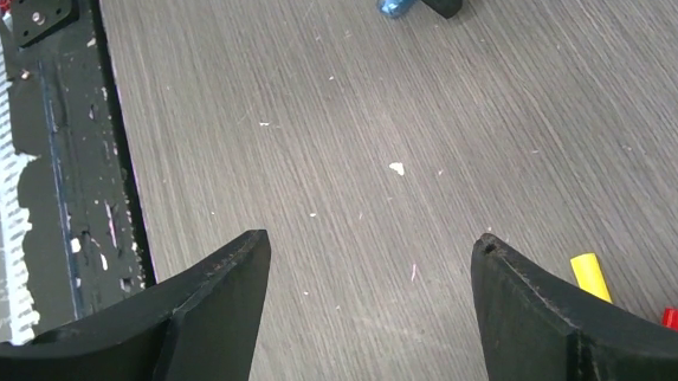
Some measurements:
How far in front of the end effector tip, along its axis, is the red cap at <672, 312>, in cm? 2.6 cm
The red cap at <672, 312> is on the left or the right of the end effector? right
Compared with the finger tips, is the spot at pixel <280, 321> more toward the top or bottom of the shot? bottom
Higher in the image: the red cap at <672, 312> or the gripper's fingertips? the gripper's fingertips
